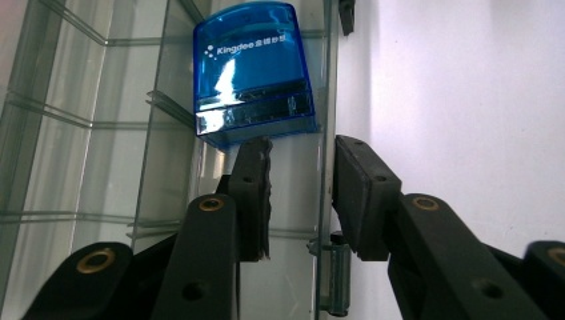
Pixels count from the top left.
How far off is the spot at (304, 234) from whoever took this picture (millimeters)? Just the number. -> 129
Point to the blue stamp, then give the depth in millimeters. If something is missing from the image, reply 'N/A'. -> (253, 74), 120 mm
